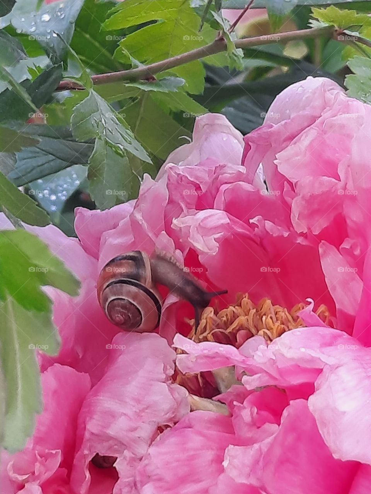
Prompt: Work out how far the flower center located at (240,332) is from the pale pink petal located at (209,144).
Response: about 6.3 centimetres

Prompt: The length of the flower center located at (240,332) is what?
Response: about 4.9 centimetres

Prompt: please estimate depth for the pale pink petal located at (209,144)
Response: about 28.2 centimetres

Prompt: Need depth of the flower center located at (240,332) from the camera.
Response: about 25.7 centimetres

